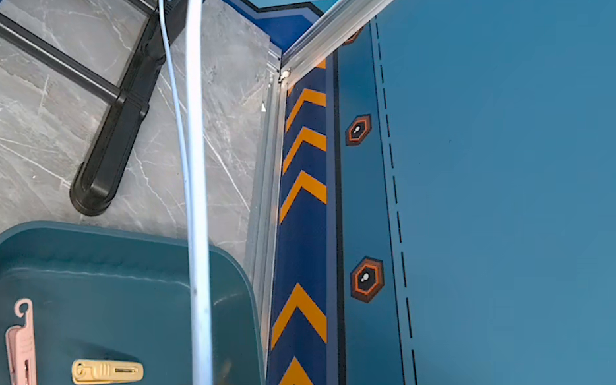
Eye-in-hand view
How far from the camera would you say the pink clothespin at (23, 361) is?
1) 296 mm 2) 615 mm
1

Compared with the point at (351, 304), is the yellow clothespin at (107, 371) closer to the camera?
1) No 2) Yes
2

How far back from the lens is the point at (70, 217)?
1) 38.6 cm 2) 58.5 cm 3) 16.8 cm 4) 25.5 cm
1

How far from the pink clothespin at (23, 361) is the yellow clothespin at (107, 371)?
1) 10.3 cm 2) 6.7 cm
2

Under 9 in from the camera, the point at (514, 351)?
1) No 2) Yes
1

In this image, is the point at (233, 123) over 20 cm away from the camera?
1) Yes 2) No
1

